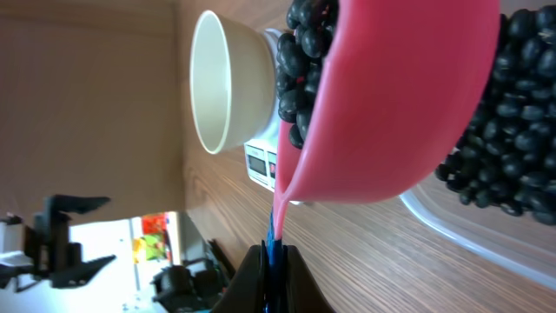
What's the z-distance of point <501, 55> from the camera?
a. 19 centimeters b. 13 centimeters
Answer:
b.
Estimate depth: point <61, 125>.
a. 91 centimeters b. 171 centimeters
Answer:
a.
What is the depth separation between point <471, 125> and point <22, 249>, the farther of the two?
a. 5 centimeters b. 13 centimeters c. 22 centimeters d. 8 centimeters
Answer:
c.
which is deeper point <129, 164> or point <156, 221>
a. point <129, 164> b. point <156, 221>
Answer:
b.
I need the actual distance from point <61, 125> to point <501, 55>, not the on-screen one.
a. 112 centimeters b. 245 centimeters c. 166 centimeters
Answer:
a.
